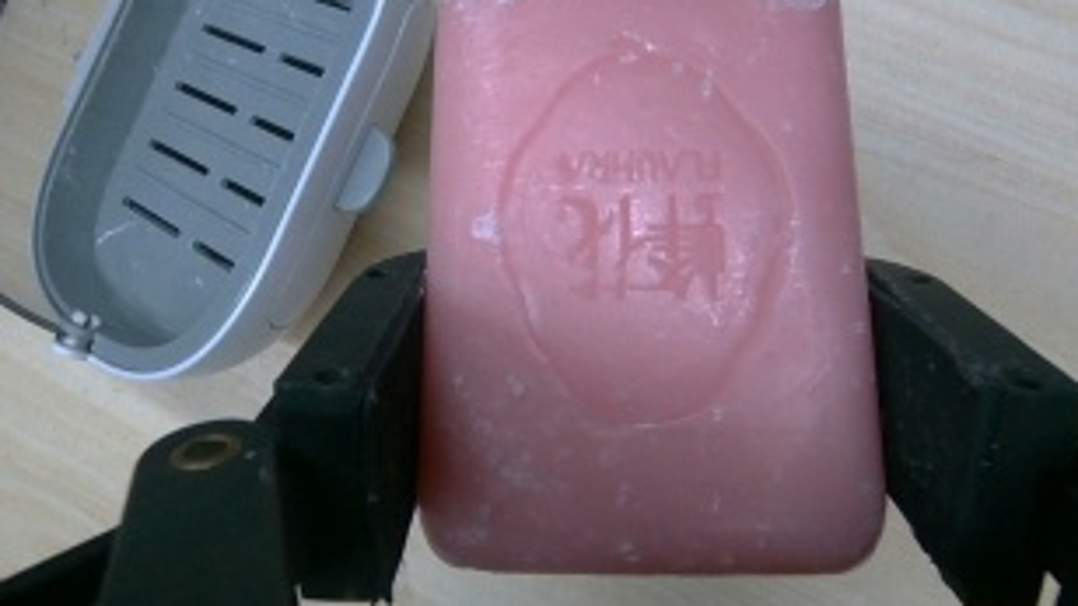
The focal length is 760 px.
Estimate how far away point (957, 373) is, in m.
0.073
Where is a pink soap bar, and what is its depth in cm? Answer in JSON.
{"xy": [652, 404], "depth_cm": 8.0}
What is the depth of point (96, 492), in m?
0.221
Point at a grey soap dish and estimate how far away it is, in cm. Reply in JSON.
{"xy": [162, 152], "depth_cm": 19.0}
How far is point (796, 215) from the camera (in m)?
0.083
